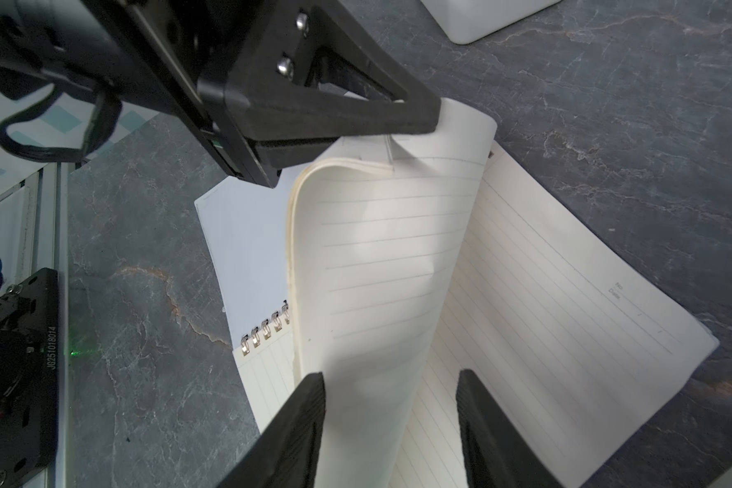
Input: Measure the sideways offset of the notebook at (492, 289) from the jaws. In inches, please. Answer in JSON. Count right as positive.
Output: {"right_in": 3.0}
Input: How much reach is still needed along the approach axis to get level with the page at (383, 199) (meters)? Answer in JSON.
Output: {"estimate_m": 0.045}
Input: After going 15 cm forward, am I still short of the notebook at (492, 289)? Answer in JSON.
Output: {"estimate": false}
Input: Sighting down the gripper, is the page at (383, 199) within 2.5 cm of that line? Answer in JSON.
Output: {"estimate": false}
